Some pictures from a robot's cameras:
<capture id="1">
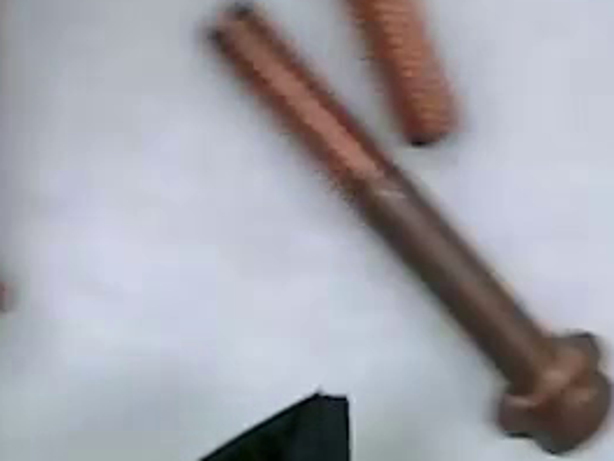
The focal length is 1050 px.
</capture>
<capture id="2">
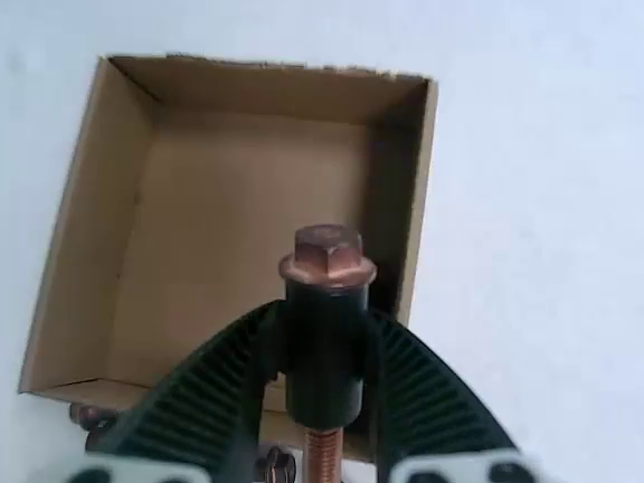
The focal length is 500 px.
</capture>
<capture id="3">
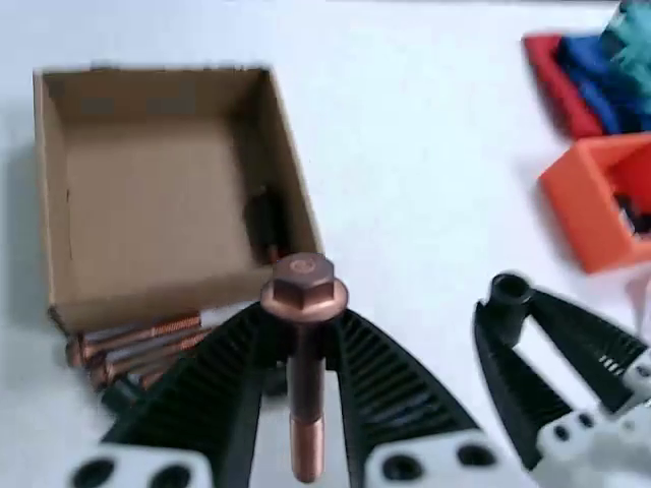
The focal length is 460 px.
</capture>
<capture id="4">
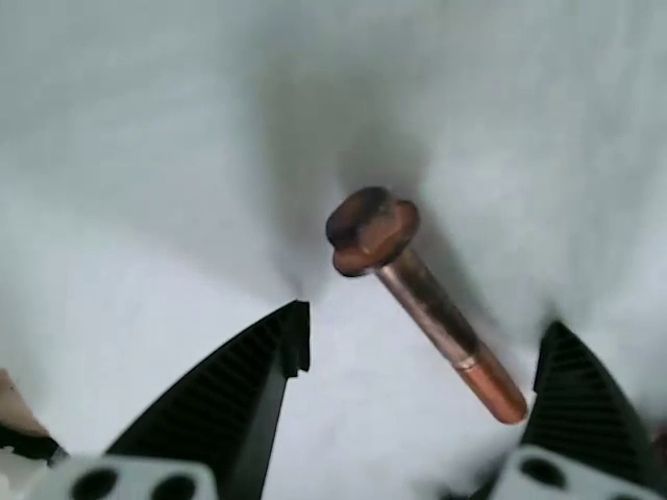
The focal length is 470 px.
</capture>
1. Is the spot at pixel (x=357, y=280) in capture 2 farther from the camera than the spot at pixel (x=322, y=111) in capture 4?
Yes.
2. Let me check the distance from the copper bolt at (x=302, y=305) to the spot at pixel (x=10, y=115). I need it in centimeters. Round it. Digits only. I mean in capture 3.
33
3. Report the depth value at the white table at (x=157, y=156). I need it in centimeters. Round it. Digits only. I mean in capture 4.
10
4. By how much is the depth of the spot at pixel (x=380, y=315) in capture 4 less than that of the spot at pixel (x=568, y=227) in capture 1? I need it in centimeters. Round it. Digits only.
4
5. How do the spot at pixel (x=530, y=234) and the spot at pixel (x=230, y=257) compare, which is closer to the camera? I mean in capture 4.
spot at pixel (x=530, y=234)
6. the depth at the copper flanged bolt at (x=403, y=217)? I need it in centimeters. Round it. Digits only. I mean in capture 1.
14
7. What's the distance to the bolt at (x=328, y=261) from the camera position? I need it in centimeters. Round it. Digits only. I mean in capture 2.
11
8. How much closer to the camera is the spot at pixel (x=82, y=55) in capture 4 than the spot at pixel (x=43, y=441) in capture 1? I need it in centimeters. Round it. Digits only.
8
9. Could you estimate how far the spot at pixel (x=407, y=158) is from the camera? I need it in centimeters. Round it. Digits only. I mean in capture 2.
25
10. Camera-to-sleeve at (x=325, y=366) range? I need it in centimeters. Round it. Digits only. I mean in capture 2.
12
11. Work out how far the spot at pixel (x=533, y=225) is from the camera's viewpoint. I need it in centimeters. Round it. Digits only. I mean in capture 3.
40
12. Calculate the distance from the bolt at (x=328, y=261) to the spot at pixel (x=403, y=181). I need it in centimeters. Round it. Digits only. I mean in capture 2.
15
